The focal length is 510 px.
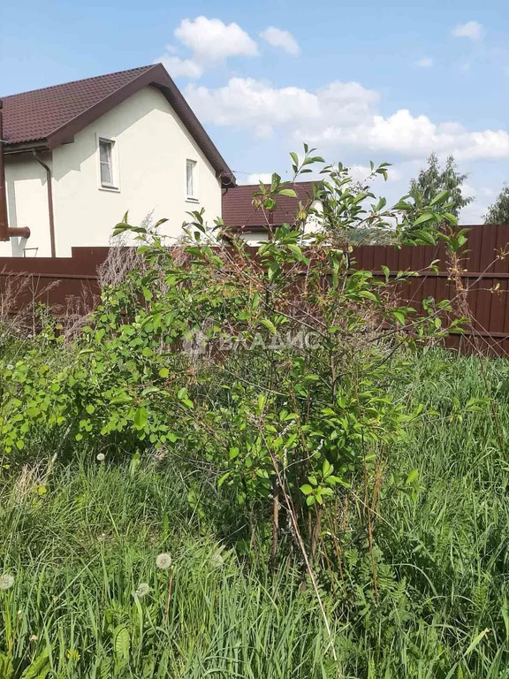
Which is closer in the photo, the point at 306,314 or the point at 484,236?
the point at 306,314

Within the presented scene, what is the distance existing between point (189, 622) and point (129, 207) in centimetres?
1421

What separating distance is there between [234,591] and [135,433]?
1674mm

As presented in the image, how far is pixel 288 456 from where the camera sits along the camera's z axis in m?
2.17

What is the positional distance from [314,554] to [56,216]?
11.9 m

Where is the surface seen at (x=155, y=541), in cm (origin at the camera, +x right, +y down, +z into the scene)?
(-46, 95, 238)

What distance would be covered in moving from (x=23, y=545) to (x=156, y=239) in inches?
60.0

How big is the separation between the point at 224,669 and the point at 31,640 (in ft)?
2.18

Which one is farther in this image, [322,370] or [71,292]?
[71,292]

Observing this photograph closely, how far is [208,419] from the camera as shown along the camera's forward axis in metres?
2.28

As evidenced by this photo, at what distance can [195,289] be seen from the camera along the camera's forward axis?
8.43 ft

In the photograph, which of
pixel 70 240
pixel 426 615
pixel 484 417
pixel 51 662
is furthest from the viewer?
pixel 70 240

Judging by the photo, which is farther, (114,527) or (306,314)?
(114,527)

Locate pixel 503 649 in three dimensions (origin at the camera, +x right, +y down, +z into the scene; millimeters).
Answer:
(787, 980, 1604)

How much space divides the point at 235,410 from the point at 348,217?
3.87 ft

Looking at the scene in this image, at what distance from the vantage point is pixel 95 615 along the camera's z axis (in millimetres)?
1804

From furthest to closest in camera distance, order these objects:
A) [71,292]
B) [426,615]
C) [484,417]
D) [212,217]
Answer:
[212,217] → [71,292] → [484,417] → [426,615]

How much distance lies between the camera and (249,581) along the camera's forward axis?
1.99 metres

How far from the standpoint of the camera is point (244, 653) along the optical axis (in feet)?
5.24

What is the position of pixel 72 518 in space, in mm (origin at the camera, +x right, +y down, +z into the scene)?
(-918, 904, 2562)

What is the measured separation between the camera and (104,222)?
13.7 metres

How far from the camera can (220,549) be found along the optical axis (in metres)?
2.20

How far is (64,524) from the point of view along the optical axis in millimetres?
2500
